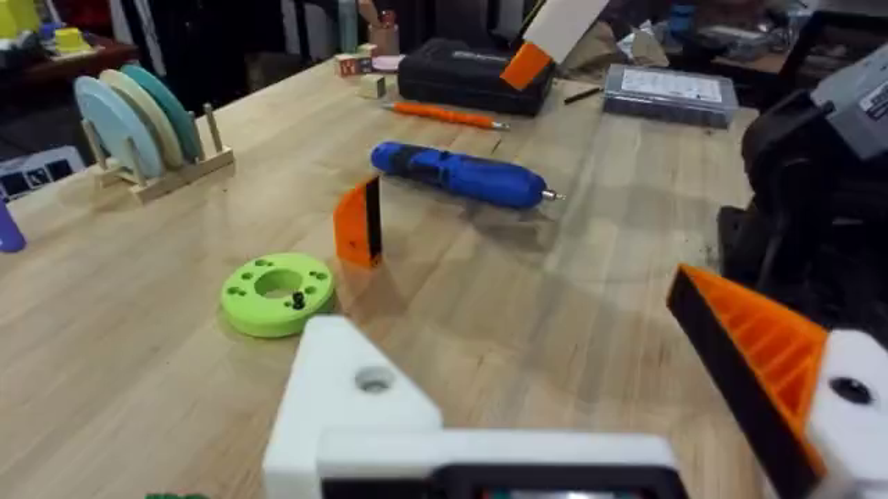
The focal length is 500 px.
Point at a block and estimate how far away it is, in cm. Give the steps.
Location: (358, 223)
Edges: (333, 223), (380, 221)
Size in the image = √((380 - 333)² + (223 - 221)²) = 47 px
True size ≈ 4.2 cm
Distance from the camera = focal length × true size / size in the image = 500 × 4.2 / 47 = 44.7 cm
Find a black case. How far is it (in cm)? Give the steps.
Location: (472, 69)
Edges: (398, 65), (549, 87)
Size in the image = √((549 - 398)² + (87 - 65)²) = 153 px
True size ≈ 23.8 cm
Distance from the camera = focal length × true size / size in the image = 500 × 23.8 / 153 = 77.8 cm
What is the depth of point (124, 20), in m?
2.575
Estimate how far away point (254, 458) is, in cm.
30.9
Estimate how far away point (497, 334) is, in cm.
40.1
